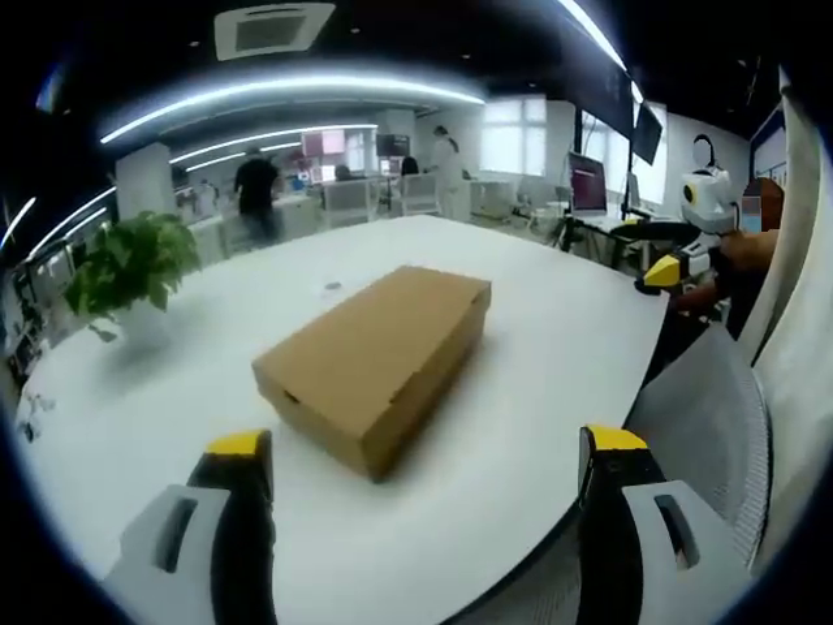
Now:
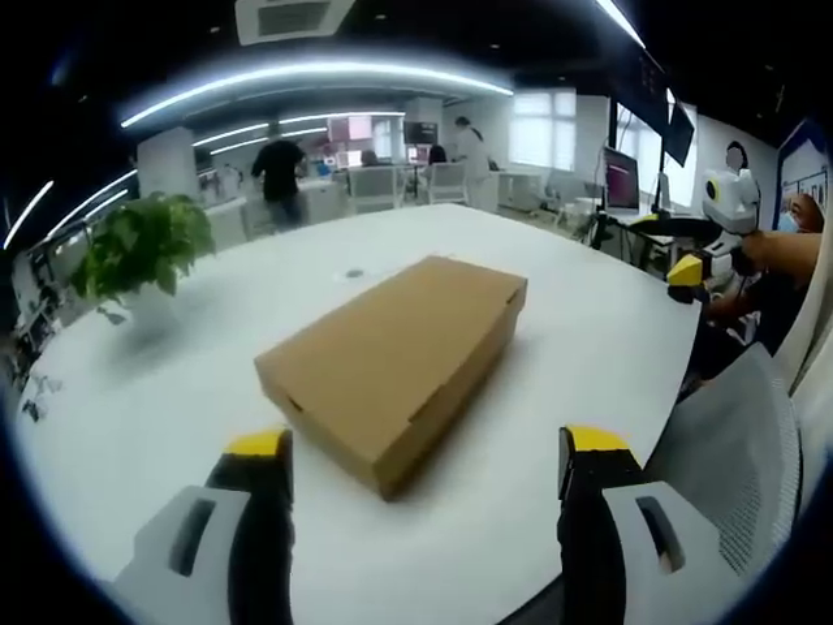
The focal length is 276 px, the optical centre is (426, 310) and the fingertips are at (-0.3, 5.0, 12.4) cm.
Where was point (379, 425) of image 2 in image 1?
[364, 407]
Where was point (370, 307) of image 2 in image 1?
[349, 315]
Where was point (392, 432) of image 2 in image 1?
[375, 413]
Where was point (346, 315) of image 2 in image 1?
[328, 323]
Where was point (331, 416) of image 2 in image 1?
[321, 401]
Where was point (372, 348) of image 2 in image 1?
[354, 346]
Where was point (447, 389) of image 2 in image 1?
[421, 376]
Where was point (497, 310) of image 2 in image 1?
[463, 310]
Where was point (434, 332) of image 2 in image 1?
[407, 330]
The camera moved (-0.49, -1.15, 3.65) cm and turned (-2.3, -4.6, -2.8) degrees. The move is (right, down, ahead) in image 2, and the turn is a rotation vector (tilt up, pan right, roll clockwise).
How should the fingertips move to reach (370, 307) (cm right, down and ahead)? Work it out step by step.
Same point in image 1: (349, 315)
Lens distortion: small
With the camera's turn undone = (349, 315) rotated by (2.3, 4.6, 2.8) degrees = (373, 301)
Parallax in y = 301 - 307 = -6 px, too small to triangulate
Depth ~ 29.2 cm
Right of the camera = (x - centre x) * depth / focal length = (370 - 426) * 29.2 / 276 = -5.9 cm
Down from the camera = (y - centre y) * depth / focal length = (307 - 310) * 29.2 / 276 = -0.3 cm
From the fingertips = (right, down, depth) - fingertips = (-5.9, -0.3, 29.2) - (-0.3, 5.0, 12.4) = (-5.6, -5.3, 16.8) cm
Between the fingers? no
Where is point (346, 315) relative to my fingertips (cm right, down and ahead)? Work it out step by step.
Same point in image 1: (328, 323)
Lens distortion: small
With the camera's turn undone = (328, 323) rotated by (2.3, 4.6, 2.8) degrees = (352, 308)
Parallax in y = 308 - 315 = -7 px, too small to triangulate
Depth ~ 27.9 cm
Right of the camera ~ -8.3 cm
Down from the camera ~ 0.6 cm
From the fingertips = (right, down, depth) - fingertips = (-8.3, 0.6, 27.9) - (-0.3, 5.0, 12.4) = (-8.0, -4.4, 15.5) cm
Between the fingers? no
